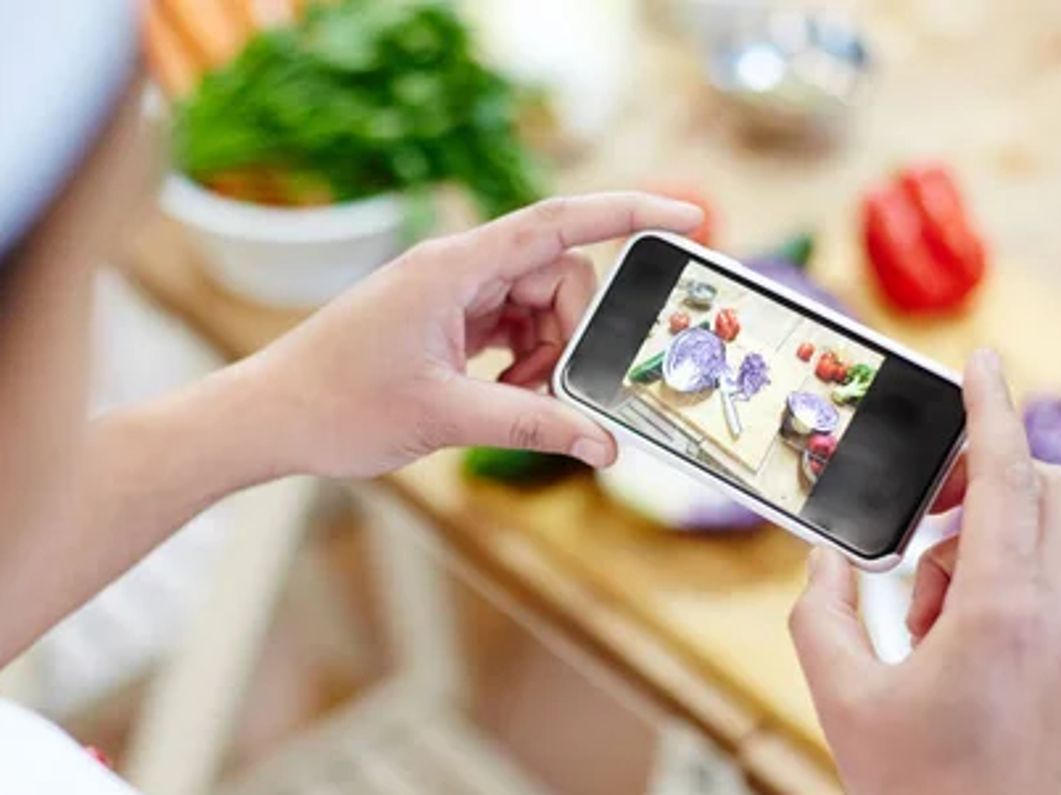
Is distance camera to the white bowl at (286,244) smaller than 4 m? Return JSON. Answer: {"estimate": true}
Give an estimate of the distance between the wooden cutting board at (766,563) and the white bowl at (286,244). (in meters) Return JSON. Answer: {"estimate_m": 0.41}
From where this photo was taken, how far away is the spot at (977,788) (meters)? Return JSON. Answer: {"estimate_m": 1.27}
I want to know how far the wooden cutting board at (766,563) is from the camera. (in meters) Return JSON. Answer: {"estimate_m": 1.67}
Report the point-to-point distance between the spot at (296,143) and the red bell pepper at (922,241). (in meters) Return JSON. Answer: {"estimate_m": 0.44}
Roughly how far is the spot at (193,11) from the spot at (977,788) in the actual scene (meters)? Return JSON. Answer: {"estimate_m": 0.96}
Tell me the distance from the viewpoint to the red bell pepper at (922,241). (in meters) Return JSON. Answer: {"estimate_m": 1.79}
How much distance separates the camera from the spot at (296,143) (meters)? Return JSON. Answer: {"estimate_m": 1.84}
